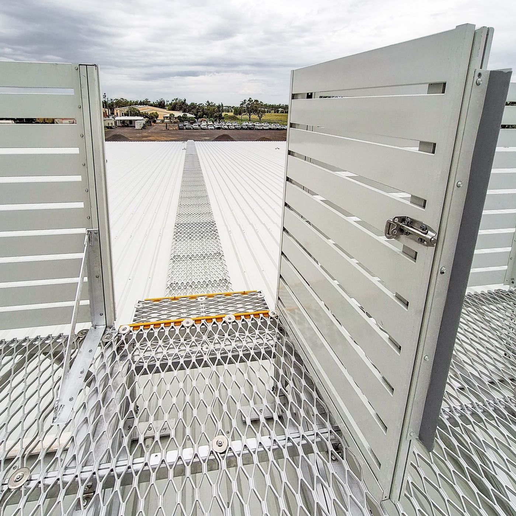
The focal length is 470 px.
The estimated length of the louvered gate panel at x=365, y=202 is 4 feet.
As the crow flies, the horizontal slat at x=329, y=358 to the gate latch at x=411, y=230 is 2 feet.
